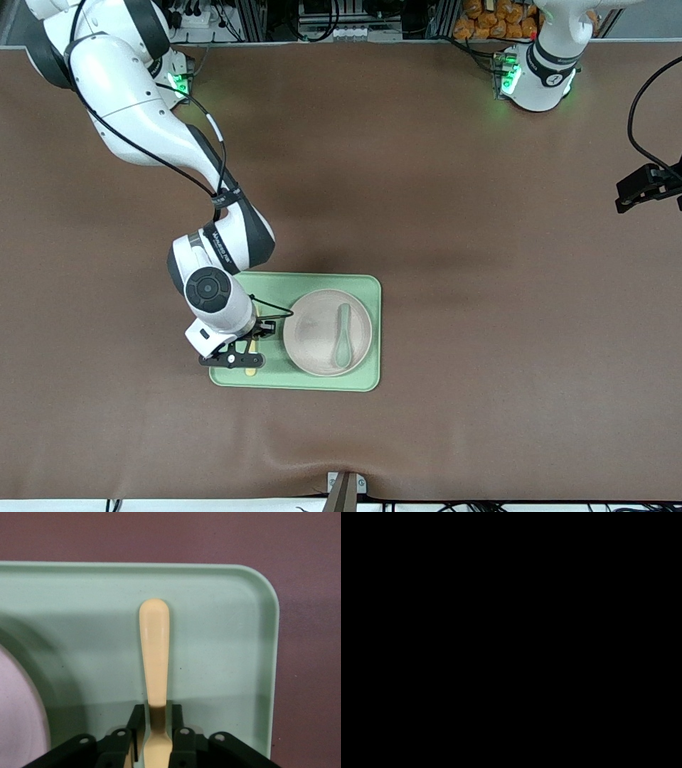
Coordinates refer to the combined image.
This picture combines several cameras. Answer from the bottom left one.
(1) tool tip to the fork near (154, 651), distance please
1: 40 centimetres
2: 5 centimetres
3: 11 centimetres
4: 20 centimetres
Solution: 2
